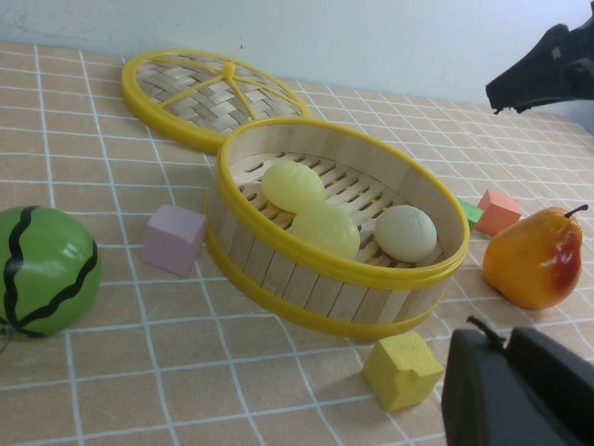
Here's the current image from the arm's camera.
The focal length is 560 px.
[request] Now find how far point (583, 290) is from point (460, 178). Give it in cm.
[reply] 19.6
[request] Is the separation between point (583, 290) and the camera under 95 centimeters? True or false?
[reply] True.
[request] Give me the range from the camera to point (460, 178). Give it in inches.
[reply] 27.3
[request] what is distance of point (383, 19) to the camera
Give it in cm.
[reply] 78.4
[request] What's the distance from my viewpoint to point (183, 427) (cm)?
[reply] 31.5
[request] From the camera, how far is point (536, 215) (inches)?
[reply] 19.8
